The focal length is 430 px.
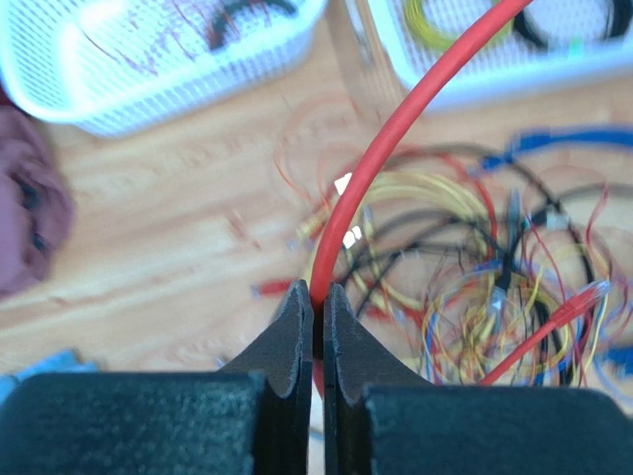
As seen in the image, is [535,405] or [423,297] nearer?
[535,405]

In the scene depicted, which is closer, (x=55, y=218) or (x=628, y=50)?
(x=628, y=50)

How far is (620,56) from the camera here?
1.234ft

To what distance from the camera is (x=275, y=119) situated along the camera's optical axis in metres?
0.506

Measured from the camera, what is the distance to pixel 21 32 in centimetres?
49.4

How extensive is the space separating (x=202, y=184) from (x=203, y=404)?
0.481 meters

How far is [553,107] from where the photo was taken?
47.8cm

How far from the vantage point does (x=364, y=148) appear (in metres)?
0.486

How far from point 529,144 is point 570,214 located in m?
0.087

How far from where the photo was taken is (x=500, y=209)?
45.2 centimetres

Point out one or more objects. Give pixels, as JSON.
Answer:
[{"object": "thick red cable", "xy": [380, 149]}]

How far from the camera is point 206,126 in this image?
1.676ft

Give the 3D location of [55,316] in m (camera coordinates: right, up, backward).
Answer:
(-0.283, -0.086, -0.465)

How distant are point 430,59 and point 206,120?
27.6cm

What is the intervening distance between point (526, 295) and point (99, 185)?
0.485 meters

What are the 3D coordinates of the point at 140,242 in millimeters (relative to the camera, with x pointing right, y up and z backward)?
(-196, -6, -479)

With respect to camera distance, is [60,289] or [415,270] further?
[60,289]

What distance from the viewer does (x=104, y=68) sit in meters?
0.540
